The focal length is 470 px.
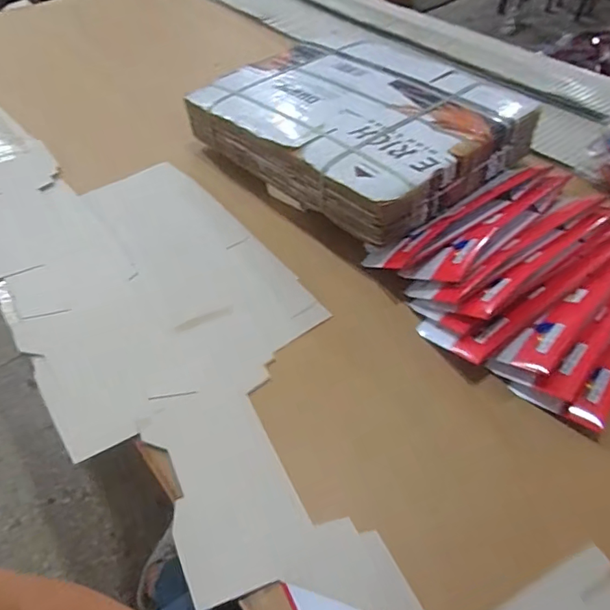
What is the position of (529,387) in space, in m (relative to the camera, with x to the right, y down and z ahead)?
(0.275, 0.101, 0.587)

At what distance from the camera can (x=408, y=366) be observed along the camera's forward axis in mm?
676

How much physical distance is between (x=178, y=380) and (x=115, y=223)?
344 millimetres

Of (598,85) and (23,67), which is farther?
(23,67)

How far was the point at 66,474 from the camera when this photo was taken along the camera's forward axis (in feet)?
3.98

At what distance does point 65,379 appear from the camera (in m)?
0.60

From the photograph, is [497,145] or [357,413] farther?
[497,145]

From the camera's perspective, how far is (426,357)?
66.7cm

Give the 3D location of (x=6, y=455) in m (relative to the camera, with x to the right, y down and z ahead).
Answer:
(-0.780, 0.393, 1.236)

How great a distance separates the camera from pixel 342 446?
0.68 m

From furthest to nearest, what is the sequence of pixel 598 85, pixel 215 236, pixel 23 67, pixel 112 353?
pixel 23 67 → pixel 598 85 → pixel 215 236 → pixel 112 353

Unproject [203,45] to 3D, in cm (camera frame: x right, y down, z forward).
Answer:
(-30.5, -77.7, 140.9)

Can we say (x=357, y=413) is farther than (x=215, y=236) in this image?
No

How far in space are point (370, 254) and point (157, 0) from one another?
1.25 m

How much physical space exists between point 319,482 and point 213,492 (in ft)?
0.64

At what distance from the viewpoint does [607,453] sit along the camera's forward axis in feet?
1.78

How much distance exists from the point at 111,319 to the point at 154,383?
0.14 meters

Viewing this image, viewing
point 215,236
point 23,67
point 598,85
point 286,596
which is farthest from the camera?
point 23,67

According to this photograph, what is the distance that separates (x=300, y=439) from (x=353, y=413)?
0.288 feet

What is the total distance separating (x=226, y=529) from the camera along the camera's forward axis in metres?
0.48

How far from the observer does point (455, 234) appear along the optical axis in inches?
27.67

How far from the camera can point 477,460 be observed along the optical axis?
0.58 m

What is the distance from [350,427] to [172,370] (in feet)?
0.86
